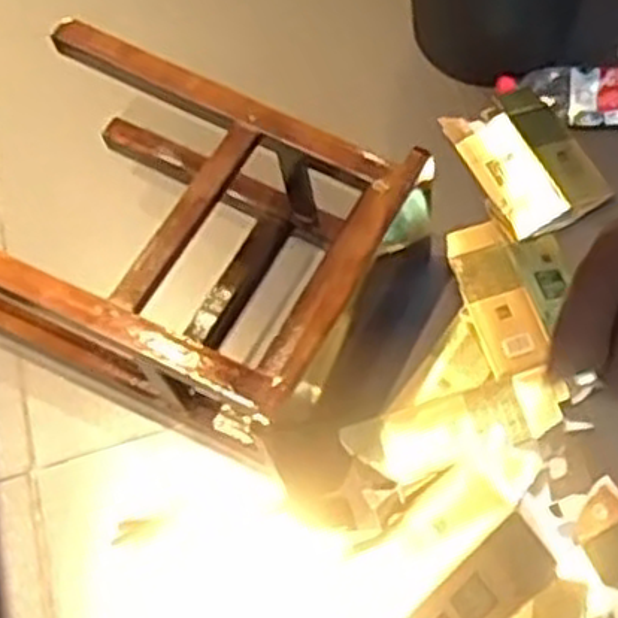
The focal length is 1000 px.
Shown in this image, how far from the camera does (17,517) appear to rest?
1.176 meters

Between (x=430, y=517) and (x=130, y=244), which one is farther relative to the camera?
(x=130, y=244)

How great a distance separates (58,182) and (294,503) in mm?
565

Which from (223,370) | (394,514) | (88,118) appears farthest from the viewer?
(88,118)

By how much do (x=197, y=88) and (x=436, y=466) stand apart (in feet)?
1.559

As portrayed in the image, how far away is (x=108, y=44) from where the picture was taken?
1.117 metres

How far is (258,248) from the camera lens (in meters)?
1.274

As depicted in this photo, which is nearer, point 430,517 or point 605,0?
point 430,517

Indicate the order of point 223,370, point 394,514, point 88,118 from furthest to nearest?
point 88,118
point 394,514
point 223,370

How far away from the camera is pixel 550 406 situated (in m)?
1.103

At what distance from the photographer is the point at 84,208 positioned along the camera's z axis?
1355 mm

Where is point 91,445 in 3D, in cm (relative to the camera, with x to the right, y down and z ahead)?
(-24.2, 15.1, 119.4)

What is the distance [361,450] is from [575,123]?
1.775 ft

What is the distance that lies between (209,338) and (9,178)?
362 millimetres

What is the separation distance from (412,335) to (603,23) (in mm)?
631

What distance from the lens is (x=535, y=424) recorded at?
1103 mm

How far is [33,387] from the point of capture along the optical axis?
1.233 metres

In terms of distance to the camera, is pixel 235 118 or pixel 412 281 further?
pixel 412 281

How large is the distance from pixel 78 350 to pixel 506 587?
1.820 ft

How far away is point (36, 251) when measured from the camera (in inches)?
53.20

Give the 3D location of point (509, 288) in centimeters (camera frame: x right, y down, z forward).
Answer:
(24.2, -2.4, 118.6)

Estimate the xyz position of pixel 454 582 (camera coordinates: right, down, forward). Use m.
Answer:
(0.147, 0.270, 1.017)

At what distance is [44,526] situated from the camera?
1166 millimetres
